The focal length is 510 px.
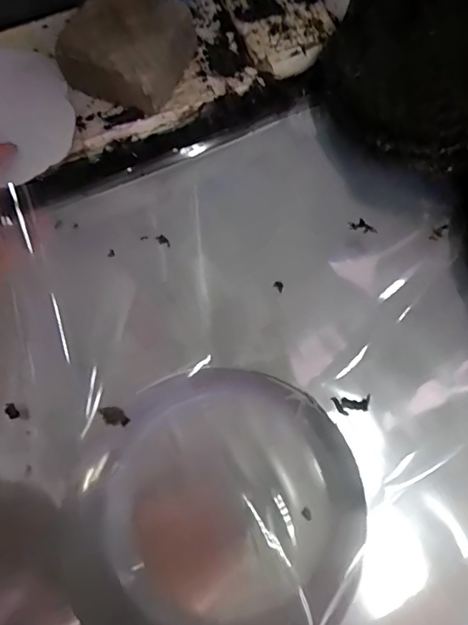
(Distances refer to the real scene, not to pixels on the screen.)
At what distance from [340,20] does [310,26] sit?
0.108 feet

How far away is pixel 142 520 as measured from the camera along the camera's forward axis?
467 millimetres

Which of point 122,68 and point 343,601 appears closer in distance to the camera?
point 343,601

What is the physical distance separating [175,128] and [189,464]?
328 millimetres

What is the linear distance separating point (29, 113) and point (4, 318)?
0.22m

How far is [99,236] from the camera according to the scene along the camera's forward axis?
495 mm

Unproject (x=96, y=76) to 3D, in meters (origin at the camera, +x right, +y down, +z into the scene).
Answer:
(-0.130, -0.224, 0.485)

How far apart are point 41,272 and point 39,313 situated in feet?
0.15

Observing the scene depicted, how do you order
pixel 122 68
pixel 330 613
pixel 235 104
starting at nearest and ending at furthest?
pixel 330 613
pixel 122 68
pixel 235 104

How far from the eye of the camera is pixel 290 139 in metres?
0.50

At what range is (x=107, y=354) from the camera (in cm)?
55.6

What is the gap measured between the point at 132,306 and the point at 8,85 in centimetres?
26.1

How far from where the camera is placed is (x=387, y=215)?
19.07 inches

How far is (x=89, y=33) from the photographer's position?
0.45 metres

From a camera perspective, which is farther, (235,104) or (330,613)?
(235,104)

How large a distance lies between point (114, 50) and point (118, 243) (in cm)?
17.4

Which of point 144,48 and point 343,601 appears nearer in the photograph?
point 343,601

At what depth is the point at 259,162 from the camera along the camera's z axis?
1.649ft

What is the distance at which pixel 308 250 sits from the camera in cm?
50.3

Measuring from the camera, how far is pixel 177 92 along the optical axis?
1.681 ft

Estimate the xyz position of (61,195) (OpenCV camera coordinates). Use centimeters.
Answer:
(-16.6, -11.4, 49.9)

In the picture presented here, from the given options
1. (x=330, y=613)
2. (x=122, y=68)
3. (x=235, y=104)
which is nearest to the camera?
(x=330, y=613)

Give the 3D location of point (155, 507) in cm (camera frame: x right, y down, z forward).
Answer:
(-6.9, 17.3, 46.4)
